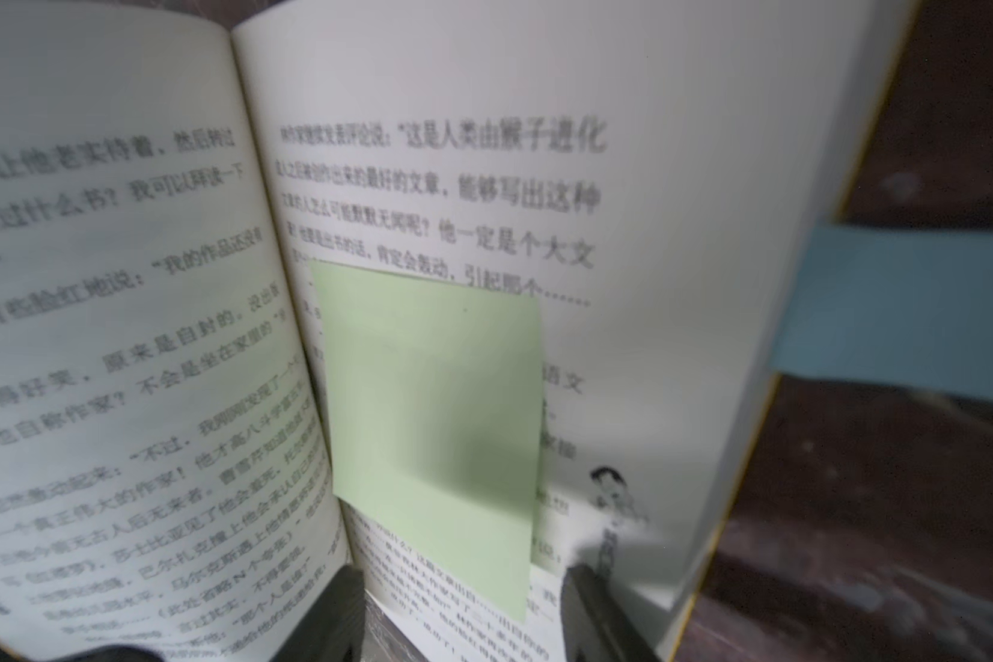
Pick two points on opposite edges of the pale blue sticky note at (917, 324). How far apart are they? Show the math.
True size ≈ 1.9 cm
Edge pixels: (909, 385), (930, 231)
Apparent size = √((930 - 909)² + (385 - 231)²) = 155 px
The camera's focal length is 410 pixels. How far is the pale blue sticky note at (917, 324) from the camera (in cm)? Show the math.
Distance from the camera = focal length · true size / apparent size = 410 · 1.9 / 155 = 5.0 cm
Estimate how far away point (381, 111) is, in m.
0.08
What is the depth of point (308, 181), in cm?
10.3
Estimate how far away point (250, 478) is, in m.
0.12
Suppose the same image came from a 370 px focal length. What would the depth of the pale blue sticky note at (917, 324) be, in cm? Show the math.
Distance from the camera = focal length · true size / apparent size = 370 · 1.9 / 155 = 4.5 cm
